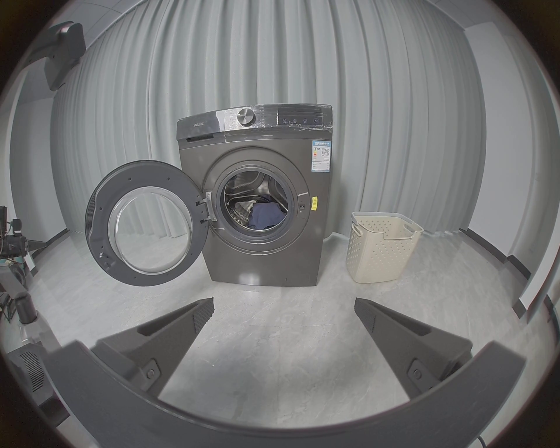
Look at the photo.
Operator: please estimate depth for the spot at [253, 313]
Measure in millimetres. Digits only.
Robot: 652
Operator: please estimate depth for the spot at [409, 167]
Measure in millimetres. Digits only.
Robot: 983
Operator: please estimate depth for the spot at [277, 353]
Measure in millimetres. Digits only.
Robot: 481
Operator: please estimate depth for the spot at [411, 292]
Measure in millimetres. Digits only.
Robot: 668
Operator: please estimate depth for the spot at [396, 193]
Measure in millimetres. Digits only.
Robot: 1076
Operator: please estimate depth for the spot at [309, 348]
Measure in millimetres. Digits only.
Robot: 495
